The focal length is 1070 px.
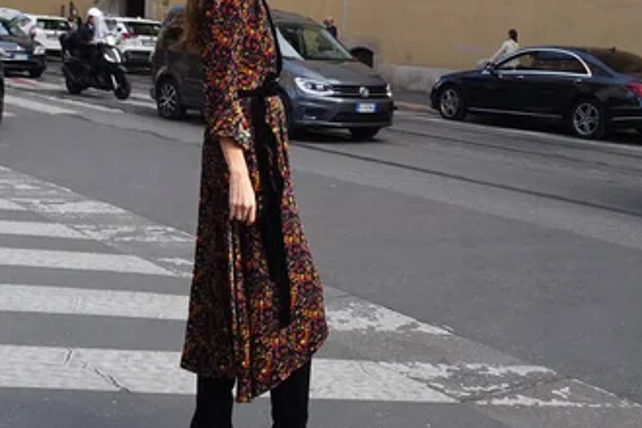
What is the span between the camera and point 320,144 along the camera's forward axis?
14445mm

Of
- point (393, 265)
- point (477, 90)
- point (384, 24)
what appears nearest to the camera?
point (393, 265)

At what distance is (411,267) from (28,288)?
2.59m

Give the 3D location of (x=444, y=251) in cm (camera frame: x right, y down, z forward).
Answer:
(89, 27, 784)

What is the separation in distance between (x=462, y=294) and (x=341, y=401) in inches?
84.3

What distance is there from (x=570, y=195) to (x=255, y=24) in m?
8.20

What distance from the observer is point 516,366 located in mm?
5325

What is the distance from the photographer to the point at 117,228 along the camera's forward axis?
8.20m

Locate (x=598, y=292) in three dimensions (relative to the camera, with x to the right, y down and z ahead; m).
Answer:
(1.72, 0.48, 6.82)

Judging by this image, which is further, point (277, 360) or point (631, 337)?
point (631, 337)

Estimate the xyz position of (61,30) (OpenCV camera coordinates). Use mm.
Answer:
(-8375, -5926, 33698)

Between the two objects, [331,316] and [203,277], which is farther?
[331,316]

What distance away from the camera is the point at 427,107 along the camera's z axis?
23.3m

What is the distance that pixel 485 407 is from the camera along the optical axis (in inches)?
186

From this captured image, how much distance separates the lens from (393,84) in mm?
28129

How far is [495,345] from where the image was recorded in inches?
223

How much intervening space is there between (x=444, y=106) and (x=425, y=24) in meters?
6.71

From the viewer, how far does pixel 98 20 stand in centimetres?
2141

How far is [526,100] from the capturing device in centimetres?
1900

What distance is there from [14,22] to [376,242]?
22.3 meters

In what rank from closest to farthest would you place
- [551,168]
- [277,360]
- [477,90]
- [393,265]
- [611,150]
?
[277,360]
[393,265]
[551,168]
[611,150]
[477,90]

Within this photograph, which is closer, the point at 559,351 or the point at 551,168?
the point at 559,351

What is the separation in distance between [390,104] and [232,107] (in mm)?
12084
